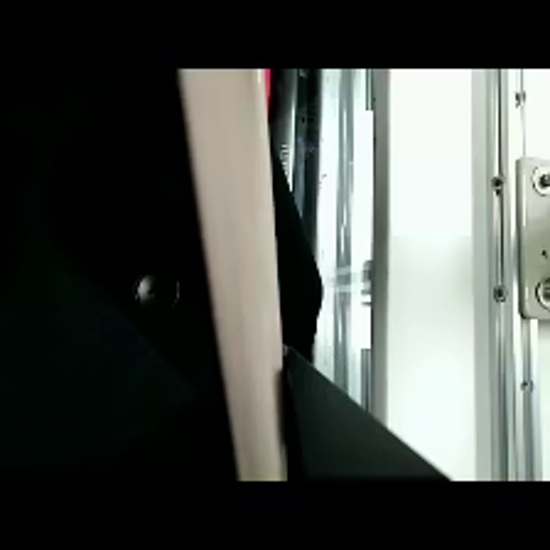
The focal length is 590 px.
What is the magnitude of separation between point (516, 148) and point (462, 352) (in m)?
0.134

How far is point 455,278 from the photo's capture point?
13.59 inches

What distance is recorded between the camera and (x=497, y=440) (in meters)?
0.343

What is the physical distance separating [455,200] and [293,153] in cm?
10.6

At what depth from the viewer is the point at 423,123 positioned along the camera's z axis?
34.9cm

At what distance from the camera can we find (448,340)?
1.112 feet

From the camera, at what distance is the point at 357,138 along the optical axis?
0.332 m

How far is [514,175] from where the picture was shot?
36.2 cm

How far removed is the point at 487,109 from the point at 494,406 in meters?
0.182

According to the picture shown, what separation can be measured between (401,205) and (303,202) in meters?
0.062

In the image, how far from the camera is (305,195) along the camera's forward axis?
317 mm

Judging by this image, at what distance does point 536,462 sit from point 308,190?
0.209 m

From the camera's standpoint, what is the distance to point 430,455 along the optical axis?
1.077ft

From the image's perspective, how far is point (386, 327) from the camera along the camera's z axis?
12.83 inches

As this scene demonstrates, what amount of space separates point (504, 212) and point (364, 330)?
0.121 meters

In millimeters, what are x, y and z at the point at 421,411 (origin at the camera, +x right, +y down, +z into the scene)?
(91, 71, 328)

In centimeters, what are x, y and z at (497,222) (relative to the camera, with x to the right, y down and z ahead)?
(14.6, -3.8, 35.9)

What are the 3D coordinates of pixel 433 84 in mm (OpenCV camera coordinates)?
(107, -121, 356)
